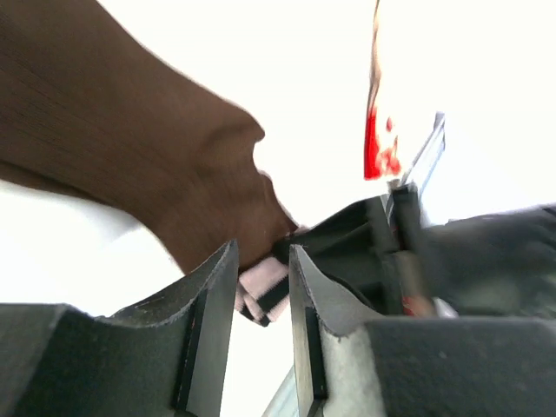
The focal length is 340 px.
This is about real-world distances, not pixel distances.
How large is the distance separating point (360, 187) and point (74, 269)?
0.306 metres

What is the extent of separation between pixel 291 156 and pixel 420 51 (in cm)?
34.2

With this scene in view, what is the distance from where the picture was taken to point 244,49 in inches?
8.70

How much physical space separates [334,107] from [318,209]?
0.322 feet

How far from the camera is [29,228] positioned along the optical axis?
0.465 ft

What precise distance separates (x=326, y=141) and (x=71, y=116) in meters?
0.223

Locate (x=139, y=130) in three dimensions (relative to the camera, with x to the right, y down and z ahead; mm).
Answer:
(-67, -39, 165)

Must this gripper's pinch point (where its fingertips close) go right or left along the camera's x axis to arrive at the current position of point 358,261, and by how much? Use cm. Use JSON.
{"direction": "right", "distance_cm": 5.4}

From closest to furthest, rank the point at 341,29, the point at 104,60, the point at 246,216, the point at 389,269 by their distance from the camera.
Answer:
the point at 104,60, the point at 389,269, the point at 246,216, the point at 341,29

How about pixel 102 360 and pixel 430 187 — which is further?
pixel 430 187

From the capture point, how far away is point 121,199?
167mm

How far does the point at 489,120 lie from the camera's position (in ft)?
1.930

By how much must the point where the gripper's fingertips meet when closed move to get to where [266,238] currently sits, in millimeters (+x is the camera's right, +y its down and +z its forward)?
(-2, 2, 96)

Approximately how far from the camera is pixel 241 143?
0.730ft

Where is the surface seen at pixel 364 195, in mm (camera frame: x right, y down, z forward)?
(104, -19, 404)

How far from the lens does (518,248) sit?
0.158 meters

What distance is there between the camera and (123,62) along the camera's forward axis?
0.507 ft

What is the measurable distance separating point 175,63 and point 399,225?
150mm

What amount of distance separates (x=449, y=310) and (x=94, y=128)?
0.578ft

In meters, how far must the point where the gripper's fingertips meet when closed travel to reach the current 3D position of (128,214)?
0.077

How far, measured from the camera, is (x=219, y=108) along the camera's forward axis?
0.653ft

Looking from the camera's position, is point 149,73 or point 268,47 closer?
point 149,73

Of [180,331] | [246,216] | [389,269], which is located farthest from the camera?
[246,216]

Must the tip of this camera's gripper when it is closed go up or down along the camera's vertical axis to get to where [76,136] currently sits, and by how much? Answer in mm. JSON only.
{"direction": "up", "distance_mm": 50}

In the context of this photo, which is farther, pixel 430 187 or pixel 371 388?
pixel 430 187

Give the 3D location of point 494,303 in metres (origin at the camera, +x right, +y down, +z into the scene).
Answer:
(0.103, 0.044, 0.159)

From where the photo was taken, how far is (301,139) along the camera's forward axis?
287 mm
